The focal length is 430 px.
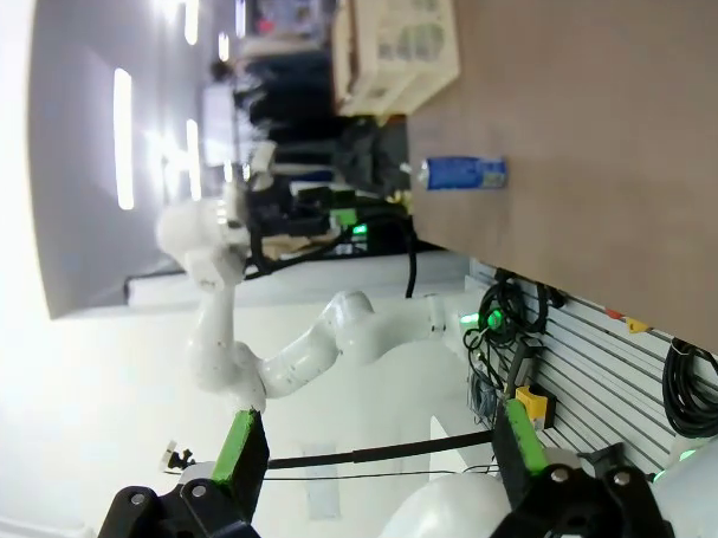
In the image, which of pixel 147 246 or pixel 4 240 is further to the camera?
pixel 147 246

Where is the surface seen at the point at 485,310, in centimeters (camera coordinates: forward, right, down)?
(91.8, 27.9, 9.0)

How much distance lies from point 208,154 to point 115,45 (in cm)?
104.7

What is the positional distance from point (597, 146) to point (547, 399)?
503mm

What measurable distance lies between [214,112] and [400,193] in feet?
6.265

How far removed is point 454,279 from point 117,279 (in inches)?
78.03

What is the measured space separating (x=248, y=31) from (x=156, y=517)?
3617mm

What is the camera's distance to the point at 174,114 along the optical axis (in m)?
2.770

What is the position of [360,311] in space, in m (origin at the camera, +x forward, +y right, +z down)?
(0.935, 0.002, 0.093)

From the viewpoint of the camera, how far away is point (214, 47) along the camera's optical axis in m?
2.768

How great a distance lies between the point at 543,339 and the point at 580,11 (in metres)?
0.589

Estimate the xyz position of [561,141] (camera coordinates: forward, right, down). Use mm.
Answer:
(471, 245, -157)

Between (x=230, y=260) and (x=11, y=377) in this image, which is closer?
(x=230, y=260)

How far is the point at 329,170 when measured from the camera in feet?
5.865

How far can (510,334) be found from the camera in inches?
33.77

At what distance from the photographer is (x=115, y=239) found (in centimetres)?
236.1

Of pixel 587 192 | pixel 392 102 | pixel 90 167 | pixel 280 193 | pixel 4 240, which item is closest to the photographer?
pixel 587 192

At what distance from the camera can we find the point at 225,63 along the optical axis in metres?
2.063

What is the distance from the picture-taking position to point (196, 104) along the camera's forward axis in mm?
2821

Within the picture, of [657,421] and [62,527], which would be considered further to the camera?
[62,527]

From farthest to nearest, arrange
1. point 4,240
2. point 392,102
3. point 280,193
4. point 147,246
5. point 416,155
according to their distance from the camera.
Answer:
point 147,246
point 4,240
point 416,155
point 392,102
point 280,193

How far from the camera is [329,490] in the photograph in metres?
1.933

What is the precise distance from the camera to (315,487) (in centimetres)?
192.6
